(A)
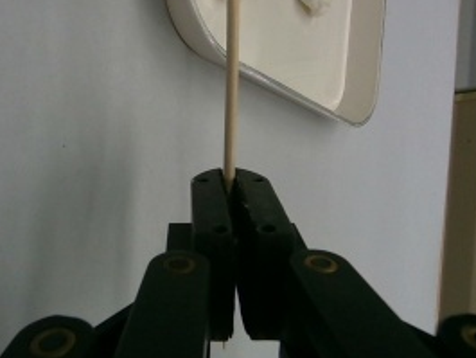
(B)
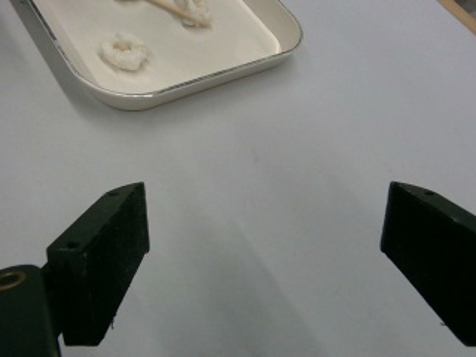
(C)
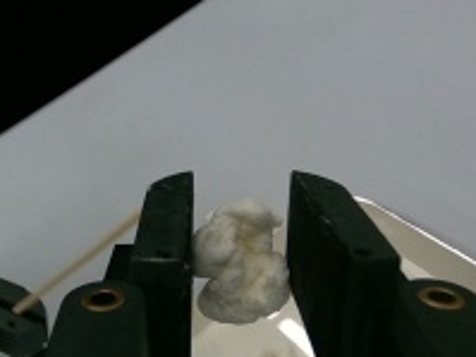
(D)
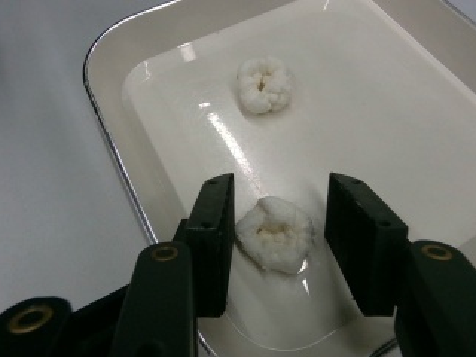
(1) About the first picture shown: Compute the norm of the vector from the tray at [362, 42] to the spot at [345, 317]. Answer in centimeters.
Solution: Roughly 20.8 cm.
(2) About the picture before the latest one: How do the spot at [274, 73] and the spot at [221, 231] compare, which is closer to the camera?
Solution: The spot at [221, 231].
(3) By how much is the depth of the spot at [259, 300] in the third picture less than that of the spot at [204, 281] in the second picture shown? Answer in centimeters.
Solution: 5.2 cm.
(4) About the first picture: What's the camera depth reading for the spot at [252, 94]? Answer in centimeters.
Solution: Roughly 17.3 cm.
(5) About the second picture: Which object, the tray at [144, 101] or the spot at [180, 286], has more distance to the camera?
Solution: The tray at [144, 101].
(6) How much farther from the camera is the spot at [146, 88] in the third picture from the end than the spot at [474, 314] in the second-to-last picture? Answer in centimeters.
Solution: 11.0 cm.
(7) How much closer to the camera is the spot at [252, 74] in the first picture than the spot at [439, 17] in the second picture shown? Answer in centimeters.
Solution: 19.2 cm.
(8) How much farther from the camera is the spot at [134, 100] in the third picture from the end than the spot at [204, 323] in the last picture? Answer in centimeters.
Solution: 6.3 cm.
